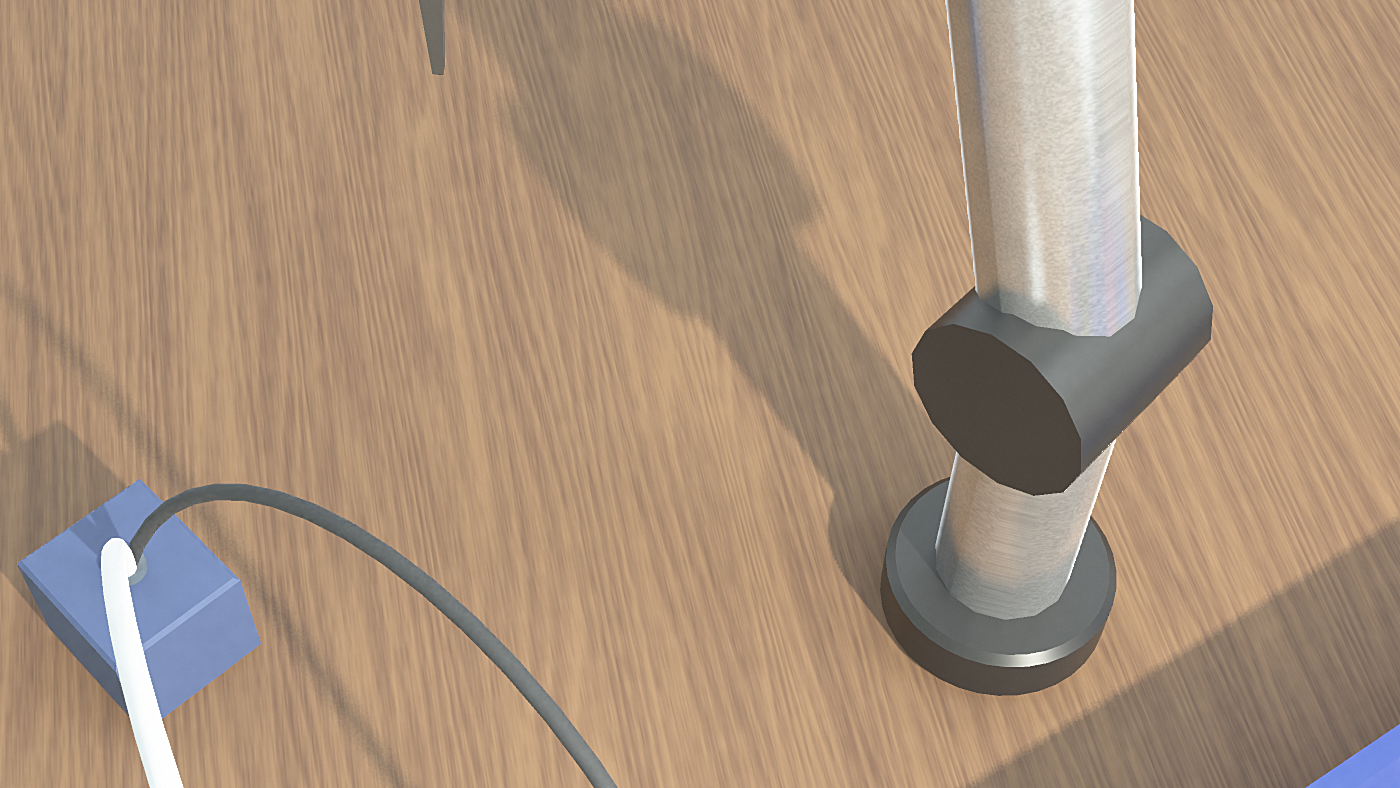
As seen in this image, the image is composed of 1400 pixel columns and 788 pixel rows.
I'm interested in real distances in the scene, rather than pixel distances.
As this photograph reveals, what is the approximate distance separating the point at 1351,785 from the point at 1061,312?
241 mm

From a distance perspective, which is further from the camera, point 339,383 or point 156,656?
point 339,383

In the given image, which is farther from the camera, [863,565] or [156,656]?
[863,565]

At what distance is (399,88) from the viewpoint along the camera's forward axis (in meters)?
1.108

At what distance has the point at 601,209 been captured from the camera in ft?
3.458

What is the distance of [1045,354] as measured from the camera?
701 millimetres

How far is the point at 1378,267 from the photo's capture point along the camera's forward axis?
1.041 metres

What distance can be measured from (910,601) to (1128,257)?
0.755 ft

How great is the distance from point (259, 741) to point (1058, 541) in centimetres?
36.6

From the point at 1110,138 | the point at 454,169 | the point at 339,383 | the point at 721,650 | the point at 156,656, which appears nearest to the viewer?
the point at 1110,138

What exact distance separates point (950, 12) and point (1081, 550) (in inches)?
12.94

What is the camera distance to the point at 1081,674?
2.904 feet

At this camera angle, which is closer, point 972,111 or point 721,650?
point 972,111

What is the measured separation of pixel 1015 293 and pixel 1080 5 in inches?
4.89

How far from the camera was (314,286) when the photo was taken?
1.016m

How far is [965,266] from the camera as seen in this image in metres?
1.035

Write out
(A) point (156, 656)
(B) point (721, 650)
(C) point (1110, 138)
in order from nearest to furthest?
(C) point (1110, 138), (A) point (156, 656), (B) point (721, 650)

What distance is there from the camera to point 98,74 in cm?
111.0

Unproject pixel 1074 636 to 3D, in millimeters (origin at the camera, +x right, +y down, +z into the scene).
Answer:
(169, 109, 857)

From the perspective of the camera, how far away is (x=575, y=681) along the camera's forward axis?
87.8cm

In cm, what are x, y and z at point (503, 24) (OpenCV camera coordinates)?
(-11.8, -22.2, 114.2)

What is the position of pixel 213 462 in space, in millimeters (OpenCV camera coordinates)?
(-242, 34, 947)

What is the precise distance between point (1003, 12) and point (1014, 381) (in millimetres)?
152
